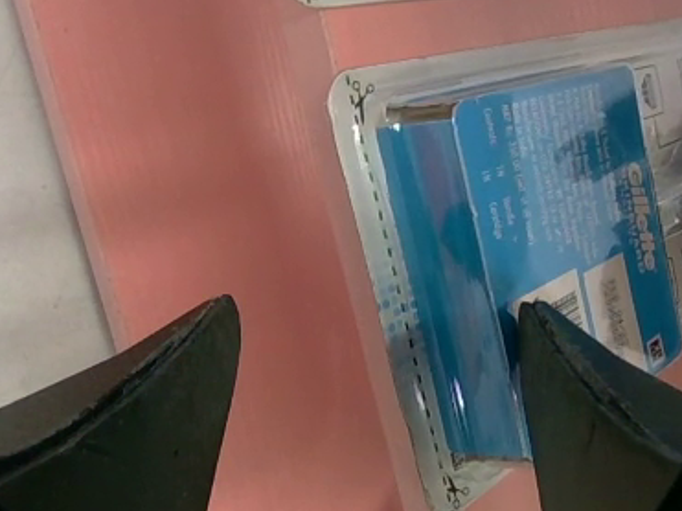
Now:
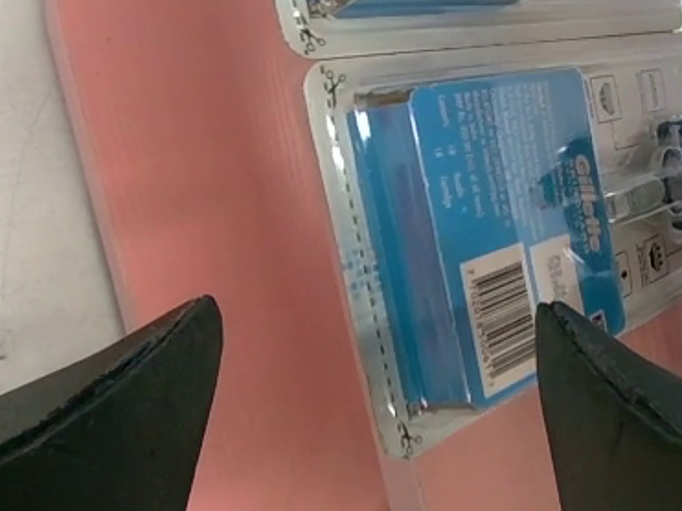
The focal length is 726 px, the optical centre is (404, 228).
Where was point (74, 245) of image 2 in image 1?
[46, 222]
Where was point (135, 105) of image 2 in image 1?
[109, 67]
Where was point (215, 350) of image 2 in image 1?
on the gripper
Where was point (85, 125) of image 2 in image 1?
[54, 89]
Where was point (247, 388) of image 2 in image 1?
[239, 374]
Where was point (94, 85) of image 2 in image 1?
[63, 44]
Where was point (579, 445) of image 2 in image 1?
on the gripper
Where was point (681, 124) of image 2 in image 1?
moved
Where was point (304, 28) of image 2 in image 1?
out of view
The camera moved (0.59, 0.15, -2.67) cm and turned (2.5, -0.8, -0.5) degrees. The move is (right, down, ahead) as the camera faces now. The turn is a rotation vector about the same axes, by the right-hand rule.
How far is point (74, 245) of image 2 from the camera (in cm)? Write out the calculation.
Match in image 1: (46, 222)
Lens distortion: small
With the camera's turn undone = (46, 222) rotated by (-2.5, 0.8, 0.5) degrees = (58, 251)
Parallax in x = 58 - 74 = -16 px
Pixels from centre = 58 - 404 = -346 px
Depth = (focal length * move right - pixels from centre * move ahead) / parallax = (726 * 0.59 - (-346) * (-2.67)) / (-16) = (428.34 - 923.82) / (-16) = -495.48 / (-16) = 31.0 cm
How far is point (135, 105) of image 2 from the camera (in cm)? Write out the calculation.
Match in image 1: (109, 67)
Lens distortion: small
With the camera's turn undone = (109, 67) rotated by (-2.5, 0.8, 0.5) degrees = (125, 98)
Parallax in x = 125 - 135 = -10 px
Pixels from centre = 125 - 404 = -279 px
Depth = (focal length * move right - pixels from centre * move ahead) / parallax = (726 * 0.59 - (-279) * (-2.67)) / (-10) = (428.34 - 744.93) / (-10) = -316.59 / (-10) = 31.7 cm
